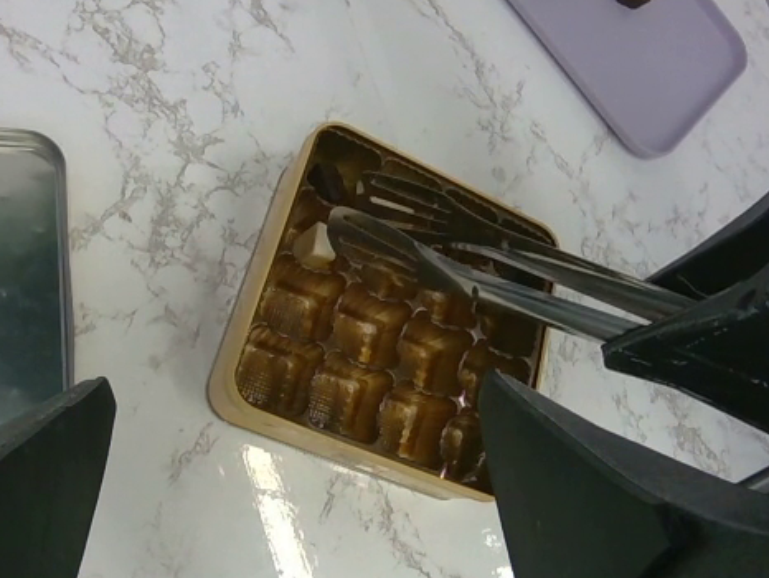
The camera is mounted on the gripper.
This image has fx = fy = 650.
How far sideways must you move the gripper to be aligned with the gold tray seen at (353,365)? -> About 3.4 centimetres to the right.
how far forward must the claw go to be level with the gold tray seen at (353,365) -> About 14.0 centimetres.
